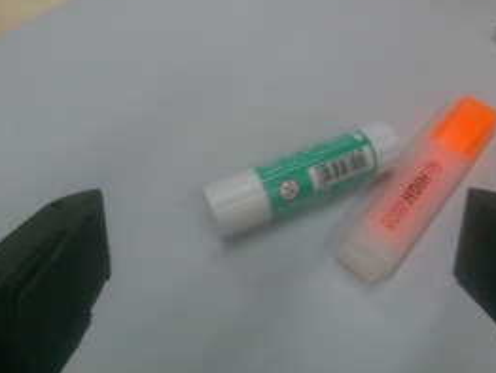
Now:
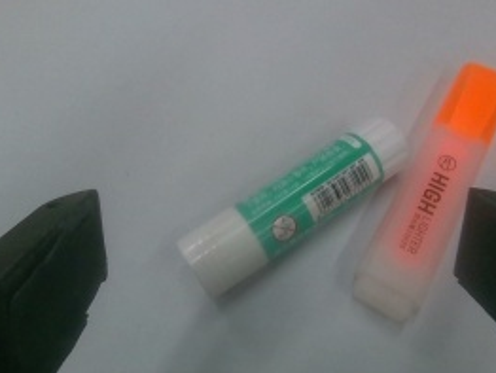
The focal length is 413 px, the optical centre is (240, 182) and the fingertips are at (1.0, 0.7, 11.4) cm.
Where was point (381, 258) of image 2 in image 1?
[364, 228]
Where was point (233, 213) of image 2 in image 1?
[252, 172]
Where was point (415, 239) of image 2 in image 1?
[395, 219]
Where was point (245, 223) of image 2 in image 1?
[260, 181]
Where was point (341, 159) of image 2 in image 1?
[344, 146]
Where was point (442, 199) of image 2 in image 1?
[422, 193]
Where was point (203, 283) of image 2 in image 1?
[216, 223]
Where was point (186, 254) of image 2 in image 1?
[208, 196]
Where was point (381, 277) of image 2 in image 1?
[361, 242]
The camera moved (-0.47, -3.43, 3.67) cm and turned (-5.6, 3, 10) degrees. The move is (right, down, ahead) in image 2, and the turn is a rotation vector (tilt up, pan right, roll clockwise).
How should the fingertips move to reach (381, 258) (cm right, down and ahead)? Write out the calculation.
Same point in image 1: (364, 228)
Lens distortion: small
With the camera's turn undone = (364, 228) rotated by (5.6, -3, -10) degrees = (343, 167)
Shift in y = 167 − 258 = -91 px
Pixels from centre = 167 − 182 = -15 px
Depth = (focal length × move down − pixels from centre × move ahead) / shift = (413 × (-3.43) − (-15) × 3.67) / (-91) = (-1416.59 − (-55.05)) / (-91) = -1361.54 / (-91) = 15.0 cm
Right of the camera = (x − centre x) × depth / focal length = (381 − 240) × 15.0 / 413 = 5.1 cm
Down from the camera = (y − centre y) × depth / focal length = (258 − 182) × 15.0 / 413 = 2.8 cm
Offset = (right, down, depth) − fingertips = (5.1, 2.8, 15.0) − (1.0, 0.7, 11.4) = (4.1, 2.1, 3.6) cm
Between the fingers? no
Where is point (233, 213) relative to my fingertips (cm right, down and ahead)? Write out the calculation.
Same point in image 1: (252, 172)
Lens distortion: small
With the camera's turn undone = (252, 172) rotated by (5.6, -3, -10) degrees = (225, 132)
Shift in y = 132 − 213 = -81 px
Pixels from centre = 132 − 182 = -50 px
Depth = (focal length × move down − pixels from centre × move ahead) / shift = (413 × (-3.43) − (-50) × 3.67) / (-81) = (-1416.59 − (-183.5)) / (-81) = -1233.09 / (-81) = 15.2 cm
Right of the camera = (x − centre x) × depth / focal length = (233 − 240) × 15.2 / 413 = -0.3 cm
Down from the camera = (y − centre y) × depth / focal length = (213 − 182) × 15.2 / 413 = 1.1 cm
Offset = (right, down, depth) − fingertips = (-0.3, 1.1, 15.2) − (1.0, 0.7, 11.4) = (-1.3, 0.4, 3.8) cm
Between the fingers? no
